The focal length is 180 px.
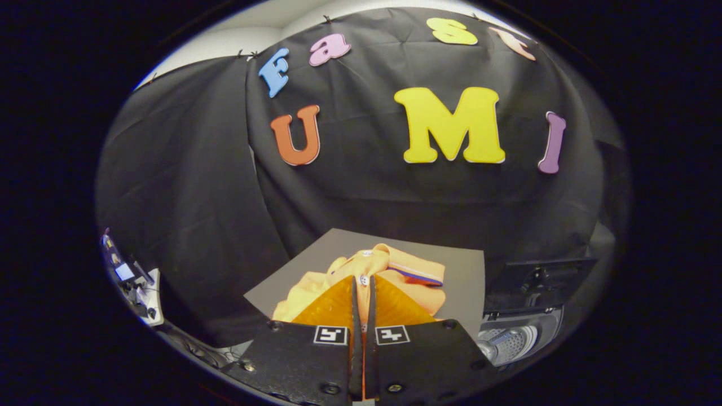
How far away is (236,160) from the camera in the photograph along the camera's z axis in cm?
65.4

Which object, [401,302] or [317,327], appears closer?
[317,327]

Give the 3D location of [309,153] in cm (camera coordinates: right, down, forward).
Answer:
(-24.7, -26.3, 73.2)

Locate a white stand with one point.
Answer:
[154,288]

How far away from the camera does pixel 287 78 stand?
22.46 inches

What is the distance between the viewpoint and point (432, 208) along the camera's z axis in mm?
654

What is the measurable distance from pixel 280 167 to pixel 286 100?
0.386m

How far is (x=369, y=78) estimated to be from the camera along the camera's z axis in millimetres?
504

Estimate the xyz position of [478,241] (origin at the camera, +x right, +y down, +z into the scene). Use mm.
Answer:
(448, 163, 611)

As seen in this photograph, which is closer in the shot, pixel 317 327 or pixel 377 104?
pixel 317 327

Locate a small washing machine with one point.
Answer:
(515,338)

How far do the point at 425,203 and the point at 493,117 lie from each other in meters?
0.451

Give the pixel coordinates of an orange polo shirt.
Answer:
(406, 276)

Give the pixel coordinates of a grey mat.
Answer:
[462,270]

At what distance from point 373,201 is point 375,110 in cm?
40.8

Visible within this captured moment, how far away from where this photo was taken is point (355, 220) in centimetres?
82.6

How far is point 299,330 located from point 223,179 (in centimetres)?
84.6

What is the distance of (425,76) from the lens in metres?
0.434

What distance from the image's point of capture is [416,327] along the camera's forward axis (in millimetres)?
65

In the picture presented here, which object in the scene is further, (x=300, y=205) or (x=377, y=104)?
(x=300, y=205)

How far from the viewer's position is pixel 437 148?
552 mm
